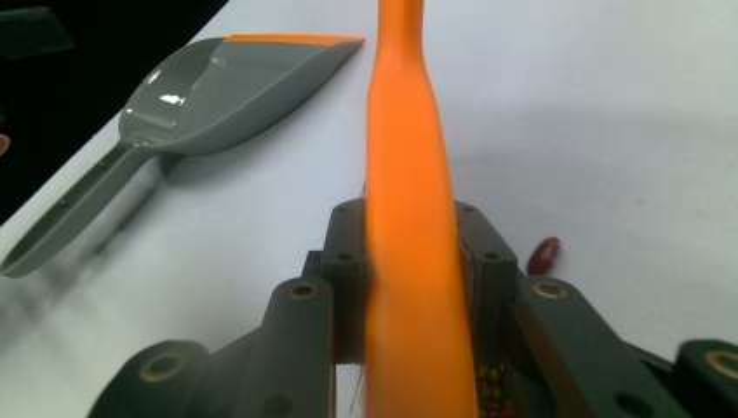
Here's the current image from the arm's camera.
Is the spot at (545,77) at less than 0.3m from the camera? (Y/N) -> Y
Can you see a brush? (Y/N) -> Y
